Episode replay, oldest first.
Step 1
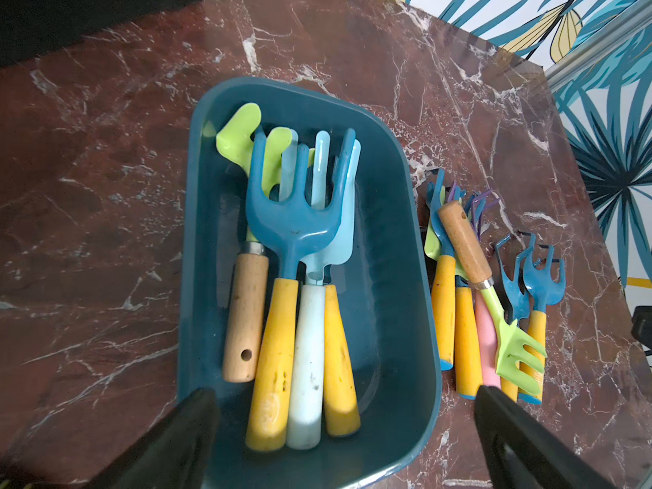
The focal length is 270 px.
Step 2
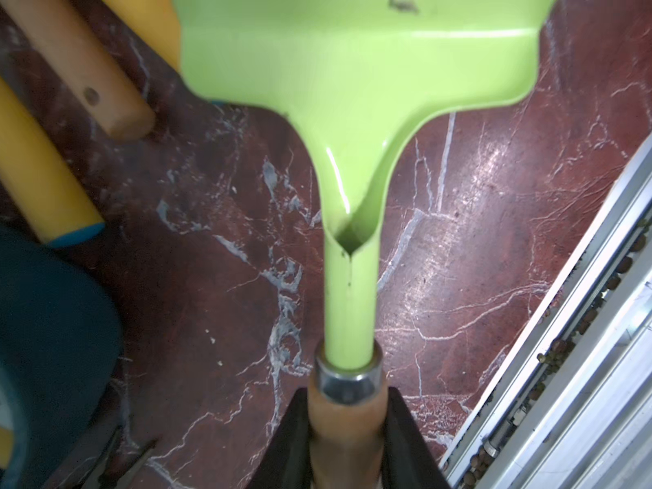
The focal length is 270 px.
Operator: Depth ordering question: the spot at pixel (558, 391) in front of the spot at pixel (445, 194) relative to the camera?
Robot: no
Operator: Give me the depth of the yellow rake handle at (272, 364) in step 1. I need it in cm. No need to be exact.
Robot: The yellow rake handle at (272, 364) in step 1 is at a depth of 18cm.
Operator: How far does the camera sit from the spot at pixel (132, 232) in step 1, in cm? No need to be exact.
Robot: Along the camera's viewing axis, the spot at pixel (132, 232) in step 1 is 20cm out.
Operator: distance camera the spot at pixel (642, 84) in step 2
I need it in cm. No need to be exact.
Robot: The spot at pixel (642, 84) in step 2 lies at roughly 12cm from the camera.
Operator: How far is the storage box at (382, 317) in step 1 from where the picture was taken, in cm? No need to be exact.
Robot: The distance between the camera and the storage box at (382, 317) in step 1 comes out to 25cm.
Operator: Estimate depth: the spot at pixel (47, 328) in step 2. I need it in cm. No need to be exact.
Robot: The spot at pixel (47, 328) in step 2 sits 13cm from the camera.
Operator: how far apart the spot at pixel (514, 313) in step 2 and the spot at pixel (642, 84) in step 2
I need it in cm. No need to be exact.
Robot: A string stretched from the spot at pixel (514, 313) in step 2 to the spot at pixel (642, 84) in step 2 would measure 13cm.
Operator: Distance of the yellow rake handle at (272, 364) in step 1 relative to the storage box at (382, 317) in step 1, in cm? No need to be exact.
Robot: Straight-line distance, the storage box at (382, 317) in step 1 to the yellow rake handle at (272, 364) in step 1: 11cm.
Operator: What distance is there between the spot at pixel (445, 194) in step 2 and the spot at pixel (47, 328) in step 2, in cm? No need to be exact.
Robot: Taking depth into account, the spot at pixel (445, 194) in step 2 and the spot at pixel (47, 328) in step 2 are 20cm apart.
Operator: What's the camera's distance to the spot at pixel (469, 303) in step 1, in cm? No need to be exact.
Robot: The photo places the spot at pixel (469, 303) in step 1 at a depth of 28cm.
